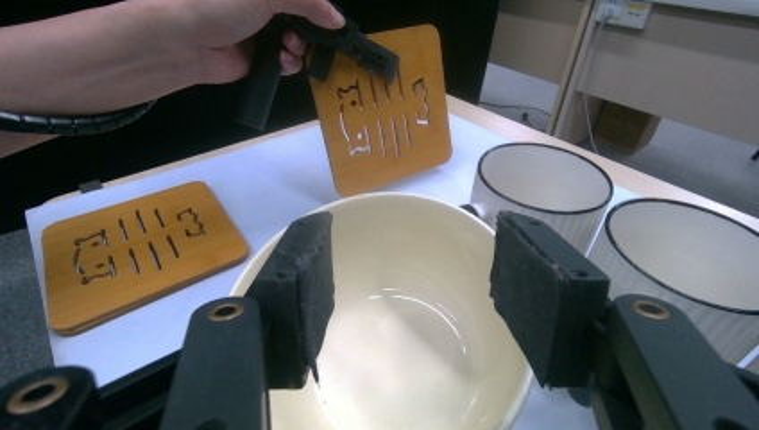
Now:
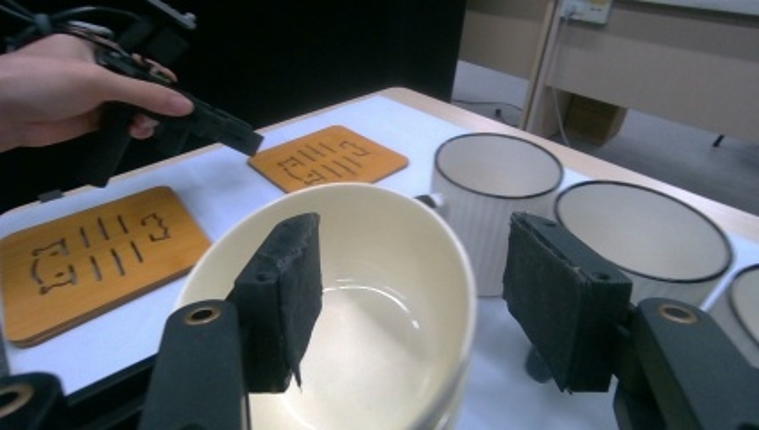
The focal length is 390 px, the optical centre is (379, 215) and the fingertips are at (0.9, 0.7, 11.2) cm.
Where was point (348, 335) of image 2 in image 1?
[389, 347]
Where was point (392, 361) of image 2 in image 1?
[435, 374]
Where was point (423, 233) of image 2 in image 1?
[465, 243]
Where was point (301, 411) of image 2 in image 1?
[341, 422]
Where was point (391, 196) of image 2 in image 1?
[432, 204]
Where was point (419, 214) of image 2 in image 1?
[462, 222]
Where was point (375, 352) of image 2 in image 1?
[416, 364]
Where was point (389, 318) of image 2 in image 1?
[432, 330]
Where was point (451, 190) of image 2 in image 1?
[496, 202]
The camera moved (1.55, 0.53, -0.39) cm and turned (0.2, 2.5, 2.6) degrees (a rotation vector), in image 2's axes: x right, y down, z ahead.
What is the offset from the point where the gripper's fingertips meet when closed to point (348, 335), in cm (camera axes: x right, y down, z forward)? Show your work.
Same point in image 1: (389, 347)
Lens distortion: small
Corrected for the turn = (389, 347) rotated by (-0.2, -2.5, -2.6) degrees = (378, 348)
Disparity in x = 378 − 348 = 30 px
Pixels from centre = 378 − 379 = -1 px
Depth = (focal length × move right − pixels from centre × move ahead) ÷ disparity = (390 × 1.55 − (-1) × (-0.39)) ÷ 30 = (604.5 − 0.39) ÷ 30 = 604.11 ÷ 30 = 20.1 cm
Right of the camera = (x − centre x) × depth ÷ focal length = (348 − 379) × 20.1 ÷ 390 = -1.6 cm
Down from the camera = (y − centre y) × depth ÷ focal length = (335 − 215) × 20.1 ÷ 390 = 6.2 cm
Offset = (right, down, depth) − fingertips = (-1.6, 6.2, 20.1) − (0.9, 0.7, 11.2) = (-2.5, 5.5, 8.9) cm
If I closed now, would that point be between the fingertips? no
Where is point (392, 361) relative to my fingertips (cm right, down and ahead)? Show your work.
Same point in image 1: (435, 374)
Lens distortion: small
Corrected for the turn = (435, 374) rotated by (-0.2, -2.5, -2.6) degrees = (425, 372)
Disparity in x = 425 − 392 = 33 px
Pixels from centre = 425 − 379 = 46 px
Depth = (focal length × move right − pixels from centre × move ahead) ÷ disparity = (390 × 1.55 − 46 × (-0.39)) ÷ 33 = (604.5 − (-17.94)) ÷ 33 = 622.44 ÷ 33 = 18.9 cm
Right of the camera = (x − centre x) × depth ÷ focal length = (392 − 379) × 18.9 ÷ 390 = 0.6 cm
Down from the camera = (y − centre y) × depth ÷ focal length = (361 − 215) × 18.9 ÷ 390 = 7.1 cm
Offset = (right, down, depth) − fingertips = (0.6, 7.1, 18.9) − (0.9, 0.7, 11.2) = (-0.3, 6.4, 7.7) cm
If I closed now, would that point be between the fingertips? no
